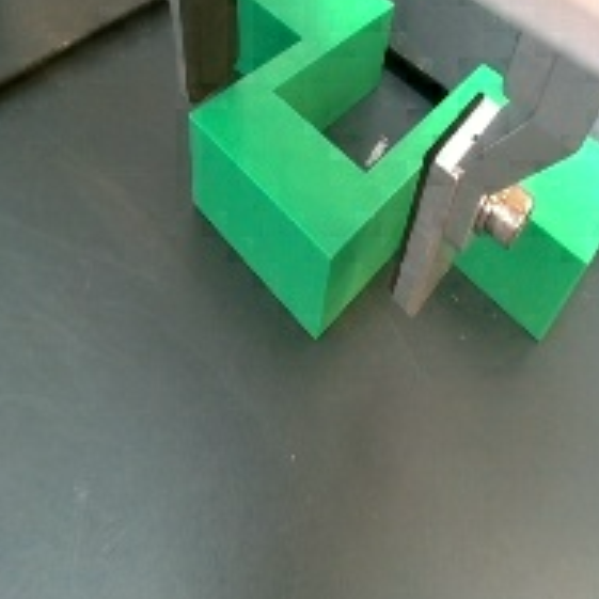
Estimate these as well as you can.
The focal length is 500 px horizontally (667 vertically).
> How far away from the viewer does the surface at (414, 299) sit (centimetres)?
approx. 13.4 centimeters
> Range to the surface at (56, 328) (centimetres)?
approx. 15.0 centimeters
> Ranking the surface at (584, 280) and the surface at (421, 437) by distance from the camera, which comes out farther?
the surface at (584, 280)
> how far is the surface at (584, 280) from the surface at (594, 309) in real life
Give it in centimetres.
approx. 1.0 centimeters
> what is distance of the surface at (459, 363) to the camera
Give it in centimetres.
approx. 16.2 centimeters
